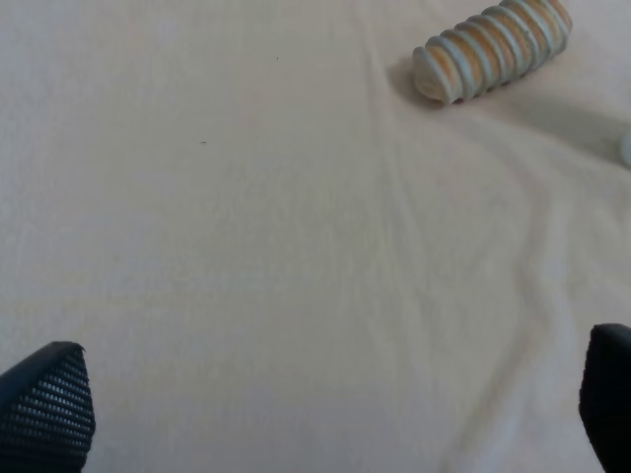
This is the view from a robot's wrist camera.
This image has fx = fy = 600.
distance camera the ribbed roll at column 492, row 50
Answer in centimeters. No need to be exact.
47 centimeters.
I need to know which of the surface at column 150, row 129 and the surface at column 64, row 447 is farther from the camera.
The surface at column 150, row 129.
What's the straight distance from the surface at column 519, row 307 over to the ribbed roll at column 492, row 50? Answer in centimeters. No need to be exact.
21 centimeters.
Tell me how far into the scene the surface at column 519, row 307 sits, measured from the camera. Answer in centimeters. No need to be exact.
39 centimeters.
